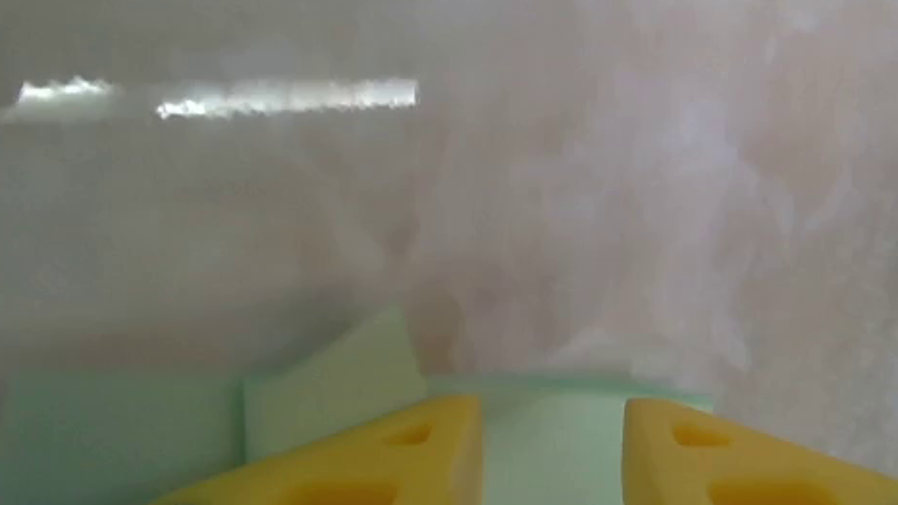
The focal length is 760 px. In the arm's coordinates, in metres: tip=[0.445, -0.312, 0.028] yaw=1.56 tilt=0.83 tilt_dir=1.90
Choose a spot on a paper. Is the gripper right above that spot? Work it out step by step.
Paper: at (116, 467)
Going straight down, the gripper lands at: (510, 408)
Gap right in the image: about -0.045 m
Gap up in the image: about 0.012 m, ignoring height (the point only appears below the landing spot because of the viewpoint)
Image right, in the arm's axes = (cos(yaw), sin(yaw)) = (cos(1.56), sin(1.56)) = (0.011, 1.000)
Image up, in the arm's axes = (-sin(yaw), cos(yaw)) = (-1.000, 0.011)
Move = gap right * image right + gap up * image up = -0.045 * (0.011, 1.000) + 0.012 * (-1.000, 0.011) = (-0.012, -0.045) m
Goal = tip + move = (0.445, -0.312) + (-0.012, -0.045) = (0.433, -0.357) m
Distance to move = sqrt((-0.012)^2 + (-0.045)^2) = 0.047 m
Lined up (within 0.02 m)? 0.047 >= 0.02, so no
